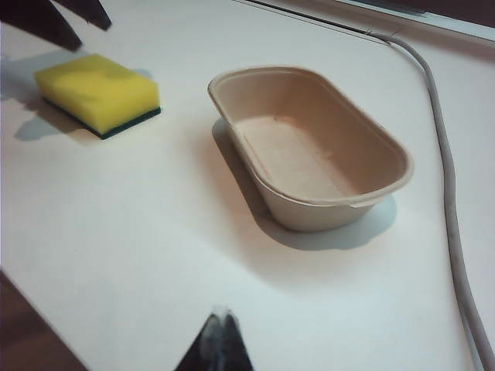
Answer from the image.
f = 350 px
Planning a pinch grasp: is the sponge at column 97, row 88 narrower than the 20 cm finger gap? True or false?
True.
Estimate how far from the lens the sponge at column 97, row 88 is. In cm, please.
Roughly 32.6 cm.
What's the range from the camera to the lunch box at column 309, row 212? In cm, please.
Roughly 22.0 cm.
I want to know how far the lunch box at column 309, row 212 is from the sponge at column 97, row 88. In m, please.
Roughly 0.234 m.
